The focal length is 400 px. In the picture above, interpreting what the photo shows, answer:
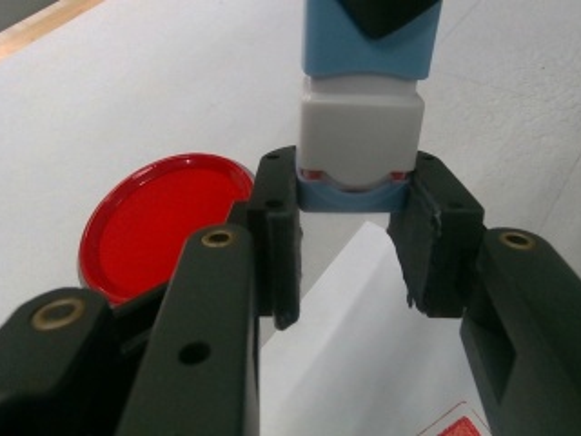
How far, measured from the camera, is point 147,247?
0.163 meters

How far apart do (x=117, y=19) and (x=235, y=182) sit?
0.803 ft

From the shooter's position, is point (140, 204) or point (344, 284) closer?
point (344, 284)

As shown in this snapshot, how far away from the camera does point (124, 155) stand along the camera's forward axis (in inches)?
8.73

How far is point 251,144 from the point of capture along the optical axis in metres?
0.205

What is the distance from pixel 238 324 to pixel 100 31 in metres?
0.341

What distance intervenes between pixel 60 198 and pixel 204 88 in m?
0.101

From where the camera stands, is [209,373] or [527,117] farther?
[527,117]

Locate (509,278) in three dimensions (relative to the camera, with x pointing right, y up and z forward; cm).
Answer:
(3.6, -1.0, 6.2)

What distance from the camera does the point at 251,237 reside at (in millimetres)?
78

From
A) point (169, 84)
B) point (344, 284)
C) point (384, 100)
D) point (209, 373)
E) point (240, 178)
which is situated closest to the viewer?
point (209, 373)

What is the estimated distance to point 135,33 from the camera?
1.008 ft

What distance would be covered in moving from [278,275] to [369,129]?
0.117 ft

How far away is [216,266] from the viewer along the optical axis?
6.9 centimetres

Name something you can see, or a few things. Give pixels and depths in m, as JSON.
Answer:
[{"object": "white paper sheet", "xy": [362, 362], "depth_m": 0.129}]

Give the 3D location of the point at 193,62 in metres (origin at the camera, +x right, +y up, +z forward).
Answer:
(-0.064, 0.103, 0.265)

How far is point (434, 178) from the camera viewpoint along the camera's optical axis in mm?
87

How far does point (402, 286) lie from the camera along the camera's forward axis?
14.1cm
